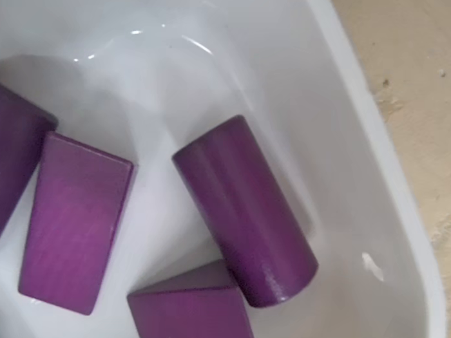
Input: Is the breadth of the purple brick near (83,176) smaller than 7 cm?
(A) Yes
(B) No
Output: (A) Yes
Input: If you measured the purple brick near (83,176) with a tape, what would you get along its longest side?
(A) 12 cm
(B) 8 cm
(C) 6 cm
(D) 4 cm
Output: (C) 6 cm
